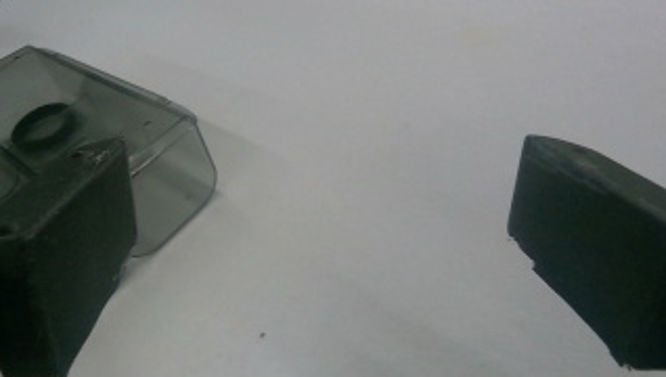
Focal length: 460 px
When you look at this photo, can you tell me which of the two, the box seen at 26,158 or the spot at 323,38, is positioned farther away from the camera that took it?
the spot at 323,38

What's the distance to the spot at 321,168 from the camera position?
roughly 0.236 meters

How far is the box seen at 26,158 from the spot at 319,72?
roughly 0.196 meters

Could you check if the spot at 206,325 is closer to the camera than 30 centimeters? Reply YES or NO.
YES

